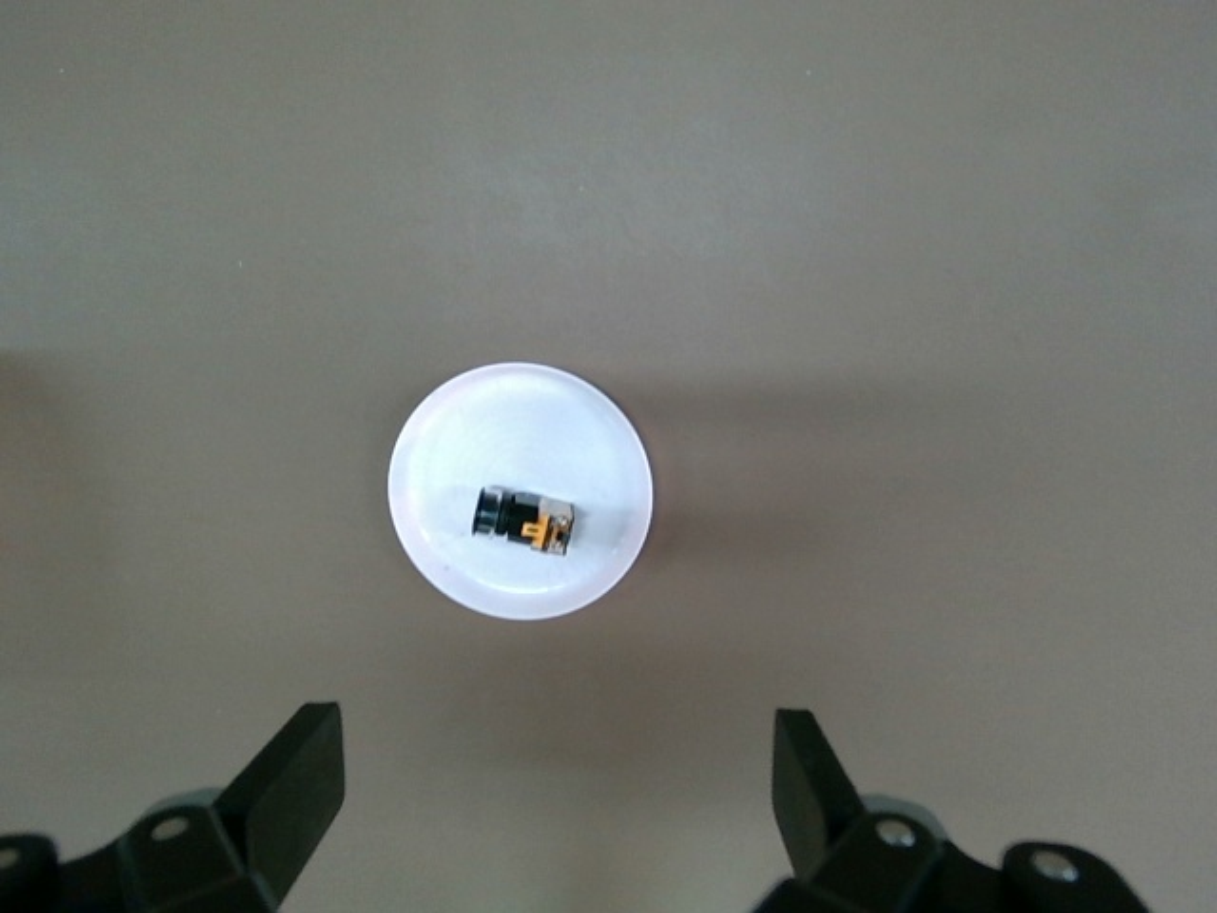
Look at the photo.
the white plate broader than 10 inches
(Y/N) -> N.
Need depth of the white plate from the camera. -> Approximately 20.0 inches.
